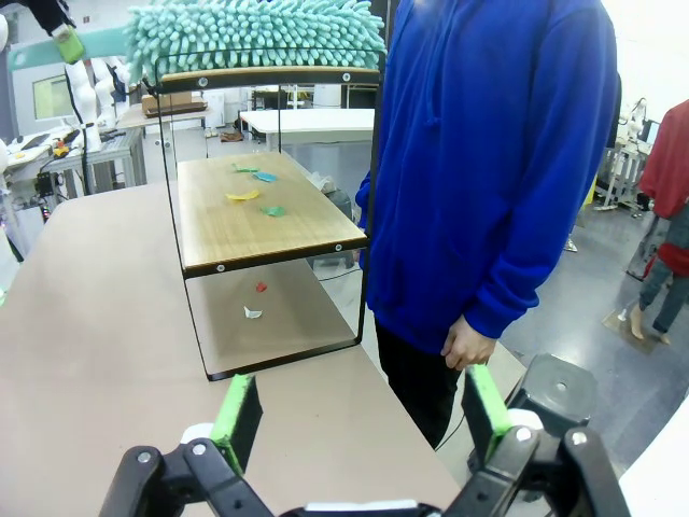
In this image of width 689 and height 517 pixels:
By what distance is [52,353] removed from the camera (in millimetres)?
443

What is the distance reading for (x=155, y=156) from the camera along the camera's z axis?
350.5cm

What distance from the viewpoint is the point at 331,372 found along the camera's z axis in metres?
0.474

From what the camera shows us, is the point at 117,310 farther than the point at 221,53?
Yes

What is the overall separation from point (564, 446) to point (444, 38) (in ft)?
1.617

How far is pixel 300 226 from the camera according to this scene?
449mm

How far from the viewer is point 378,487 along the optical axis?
34.0 cm

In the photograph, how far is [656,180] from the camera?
148.7cm

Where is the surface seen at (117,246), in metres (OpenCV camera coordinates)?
(-0.474, -0.047, 0.715)

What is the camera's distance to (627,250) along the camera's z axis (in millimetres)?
2758

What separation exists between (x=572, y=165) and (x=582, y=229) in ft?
10.701

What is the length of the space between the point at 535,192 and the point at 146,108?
2476 millimetres

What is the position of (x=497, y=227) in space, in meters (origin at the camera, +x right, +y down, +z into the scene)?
(0.202, -0.054, 0.485)

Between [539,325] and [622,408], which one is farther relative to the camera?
[539,325]

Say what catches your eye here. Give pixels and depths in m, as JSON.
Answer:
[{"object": "person", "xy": [484, 162], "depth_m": 0.449}]

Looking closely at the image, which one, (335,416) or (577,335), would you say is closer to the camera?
(335,416)

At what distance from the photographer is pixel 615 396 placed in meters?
1.418

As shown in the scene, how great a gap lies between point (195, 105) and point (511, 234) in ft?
7.610
